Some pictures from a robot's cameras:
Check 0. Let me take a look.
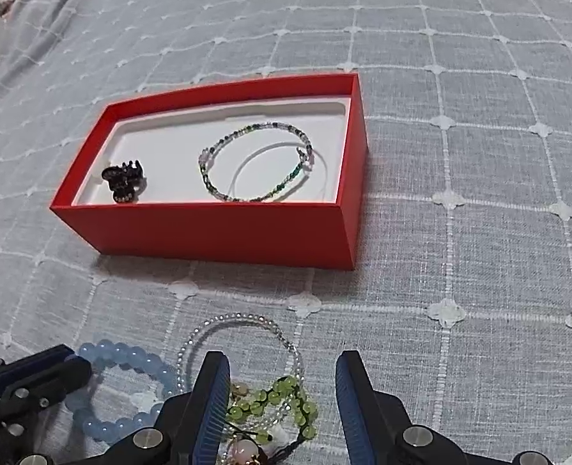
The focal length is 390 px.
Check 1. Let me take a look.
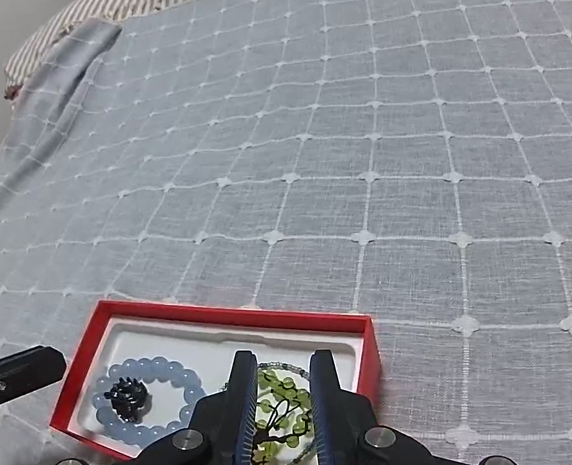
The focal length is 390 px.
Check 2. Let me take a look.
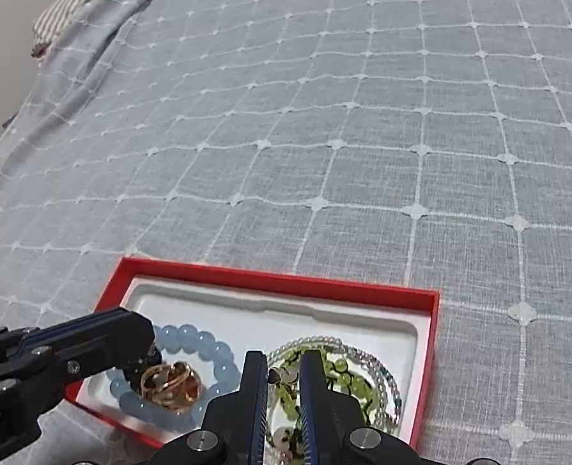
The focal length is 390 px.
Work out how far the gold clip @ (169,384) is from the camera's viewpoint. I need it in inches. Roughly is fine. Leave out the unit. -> 7
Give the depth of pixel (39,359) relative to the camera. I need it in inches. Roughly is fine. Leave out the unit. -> 4
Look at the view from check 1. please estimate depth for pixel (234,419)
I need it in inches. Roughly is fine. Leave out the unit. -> 3
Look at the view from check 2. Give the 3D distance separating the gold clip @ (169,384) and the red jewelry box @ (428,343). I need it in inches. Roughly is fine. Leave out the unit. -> 5
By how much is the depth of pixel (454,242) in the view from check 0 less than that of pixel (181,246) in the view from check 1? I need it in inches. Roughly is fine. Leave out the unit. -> 6
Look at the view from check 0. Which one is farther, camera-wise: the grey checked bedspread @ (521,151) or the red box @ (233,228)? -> grey checked bedspread
